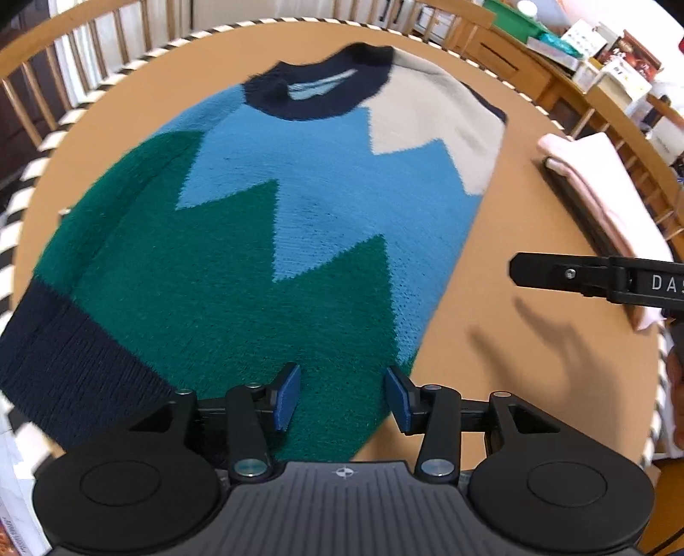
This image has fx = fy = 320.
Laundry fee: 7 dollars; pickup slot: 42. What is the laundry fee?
The laundry fee is 7 dollars.
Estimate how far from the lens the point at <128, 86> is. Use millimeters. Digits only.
256
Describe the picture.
A blue, green and cream knit sweater with dark trim lies on a round tan table with a black-and-white edge, with a black gripper in the foreground and folded cloth to the right.
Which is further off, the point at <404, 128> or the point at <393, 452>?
point at <404, 128>
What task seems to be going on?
A gripper seems to be being used to handle or fold a sweater.
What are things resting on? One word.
Table
